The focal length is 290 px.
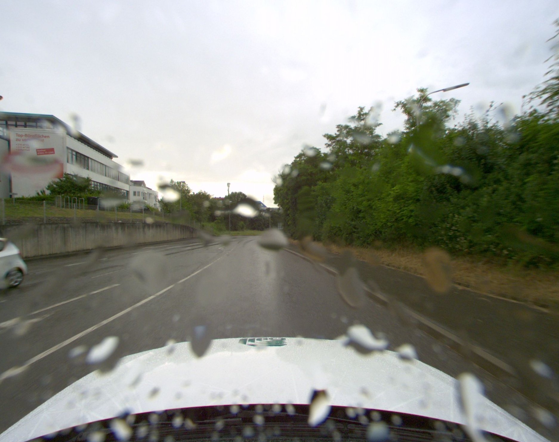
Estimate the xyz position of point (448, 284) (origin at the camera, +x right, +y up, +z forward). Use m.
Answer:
(4.10, -1.55, 7.40)

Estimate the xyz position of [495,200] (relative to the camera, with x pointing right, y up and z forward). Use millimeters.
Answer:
(5331, 490, 7628)

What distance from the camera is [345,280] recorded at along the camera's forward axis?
8375 mm

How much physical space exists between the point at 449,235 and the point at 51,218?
20072 mm

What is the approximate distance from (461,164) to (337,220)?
10.2 m

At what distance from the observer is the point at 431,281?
800 centimetres

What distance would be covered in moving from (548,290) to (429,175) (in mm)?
5464

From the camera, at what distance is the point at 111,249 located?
21.2m

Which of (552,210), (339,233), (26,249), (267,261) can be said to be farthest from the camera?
(339,233)

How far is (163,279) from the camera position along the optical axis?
8.82m

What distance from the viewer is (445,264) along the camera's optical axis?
875cm

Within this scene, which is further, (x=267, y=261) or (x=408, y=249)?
(x=267, y=261)

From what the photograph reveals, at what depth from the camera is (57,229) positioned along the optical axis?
54.3 ft

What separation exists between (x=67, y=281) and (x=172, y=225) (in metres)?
28.2

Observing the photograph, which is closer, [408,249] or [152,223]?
[408,249]

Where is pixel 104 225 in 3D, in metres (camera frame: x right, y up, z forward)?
(-13.57, -0.33, 21.42)

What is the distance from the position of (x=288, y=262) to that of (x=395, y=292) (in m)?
7.43

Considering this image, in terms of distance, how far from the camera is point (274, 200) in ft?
146

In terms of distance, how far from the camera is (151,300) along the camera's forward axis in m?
6.10

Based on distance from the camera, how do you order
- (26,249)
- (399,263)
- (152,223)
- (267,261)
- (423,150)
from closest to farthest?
(26,249)
(399,263)
(423,150)
(267,261)
(152,223)

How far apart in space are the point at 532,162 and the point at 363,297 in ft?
15.8

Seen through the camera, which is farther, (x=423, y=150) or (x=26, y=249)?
(x=423, y=150)

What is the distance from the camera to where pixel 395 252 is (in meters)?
12.1
